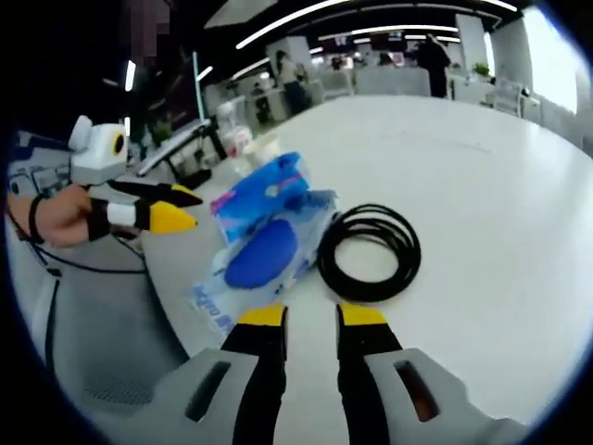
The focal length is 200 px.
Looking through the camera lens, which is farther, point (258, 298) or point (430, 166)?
point (430, 166)

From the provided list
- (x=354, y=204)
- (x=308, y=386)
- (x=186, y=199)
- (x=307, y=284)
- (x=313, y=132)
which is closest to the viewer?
(x=308, y=386)

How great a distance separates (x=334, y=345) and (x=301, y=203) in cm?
17.9

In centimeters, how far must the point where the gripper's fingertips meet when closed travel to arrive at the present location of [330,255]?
6.9

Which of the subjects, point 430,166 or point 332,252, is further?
point 430,166

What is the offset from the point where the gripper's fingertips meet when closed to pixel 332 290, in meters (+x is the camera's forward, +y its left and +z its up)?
(0.051, -0.014, -0.015)

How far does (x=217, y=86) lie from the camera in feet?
11.397

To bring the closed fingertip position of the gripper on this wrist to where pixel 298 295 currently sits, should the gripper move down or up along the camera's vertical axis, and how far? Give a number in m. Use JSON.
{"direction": "down", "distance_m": 0.021}

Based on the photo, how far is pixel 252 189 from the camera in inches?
9.00

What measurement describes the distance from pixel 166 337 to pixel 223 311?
0.115 metres

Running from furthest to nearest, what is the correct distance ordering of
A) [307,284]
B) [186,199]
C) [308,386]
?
[186,199] > [307,284] > [308,386]

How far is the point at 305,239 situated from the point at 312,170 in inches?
7.31

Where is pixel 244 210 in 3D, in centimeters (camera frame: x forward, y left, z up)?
(23.7, 7.7, 0.8)

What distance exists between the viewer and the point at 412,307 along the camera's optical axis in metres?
0.141

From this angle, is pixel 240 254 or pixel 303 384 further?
pixel 240 254

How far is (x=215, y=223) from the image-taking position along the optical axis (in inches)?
12.66

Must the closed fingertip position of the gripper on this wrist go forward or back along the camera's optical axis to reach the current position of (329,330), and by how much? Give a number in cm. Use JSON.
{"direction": "forward", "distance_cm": 2.2}

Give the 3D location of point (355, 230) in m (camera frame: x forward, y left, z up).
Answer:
(0.216, -0.056, -0.014)

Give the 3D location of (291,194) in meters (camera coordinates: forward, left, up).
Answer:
(0.259, 0.019, 0.031)

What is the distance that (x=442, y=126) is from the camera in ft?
1.296

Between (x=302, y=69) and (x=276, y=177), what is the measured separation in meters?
3.633

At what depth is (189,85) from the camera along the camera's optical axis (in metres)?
0.421

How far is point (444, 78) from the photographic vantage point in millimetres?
1597

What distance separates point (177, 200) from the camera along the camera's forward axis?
20.8cm

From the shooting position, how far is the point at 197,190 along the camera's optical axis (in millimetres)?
471

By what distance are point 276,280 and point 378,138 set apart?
0.383 m

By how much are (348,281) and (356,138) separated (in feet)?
1.222
